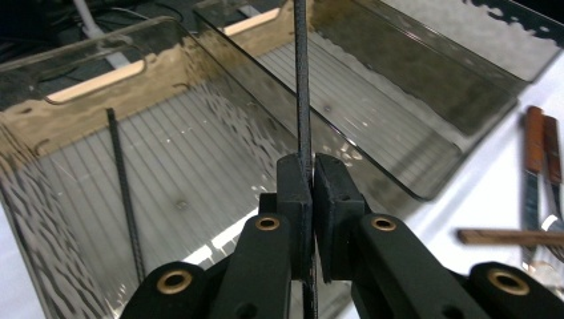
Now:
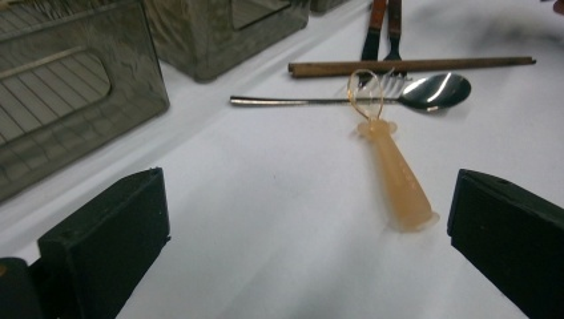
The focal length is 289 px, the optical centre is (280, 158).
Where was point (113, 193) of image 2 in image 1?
on the gripper
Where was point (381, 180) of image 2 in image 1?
out of view
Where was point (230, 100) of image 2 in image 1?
hidden
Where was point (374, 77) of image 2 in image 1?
[540, 251]
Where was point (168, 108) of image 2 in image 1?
hidden
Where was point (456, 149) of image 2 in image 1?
out of view
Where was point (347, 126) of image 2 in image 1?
out of view
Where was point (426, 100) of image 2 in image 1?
out of view
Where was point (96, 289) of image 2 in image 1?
on the gripper
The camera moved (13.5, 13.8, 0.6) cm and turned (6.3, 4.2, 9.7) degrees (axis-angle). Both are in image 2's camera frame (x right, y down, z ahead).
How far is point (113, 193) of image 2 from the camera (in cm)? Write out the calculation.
Match in image 1: it moves with the camera, so can't triangulate
Depth ≈ 6.7 cm
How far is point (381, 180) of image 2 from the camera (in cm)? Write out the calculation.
Match in image 1: out of view, so can't triangulate
Depth ≈ 17.7 cm
